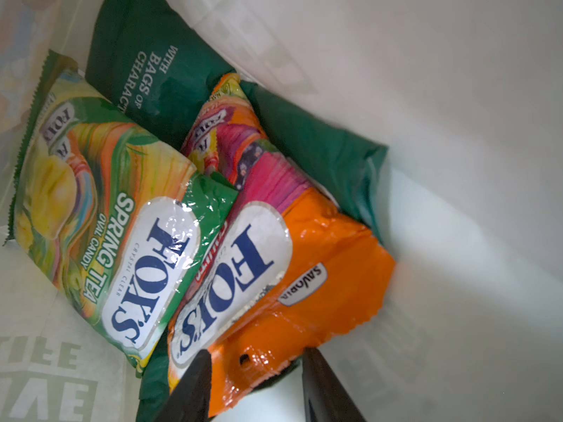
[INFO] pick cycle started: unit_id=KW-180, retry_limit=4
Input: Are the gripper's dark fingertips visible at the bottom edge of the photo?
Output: Yes, two of them.
Input: What distance is the point at 150,73 from the camera at?
Output: About 151 millimeters from the camera.
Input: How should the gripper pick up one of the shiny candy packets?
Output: Pinch it gently, without tearing the wrapper.
Input: is the orange packet at 297,274 closer than 200 millimeters to the camera
Output: Yes
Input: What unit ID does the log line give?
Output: KW-180
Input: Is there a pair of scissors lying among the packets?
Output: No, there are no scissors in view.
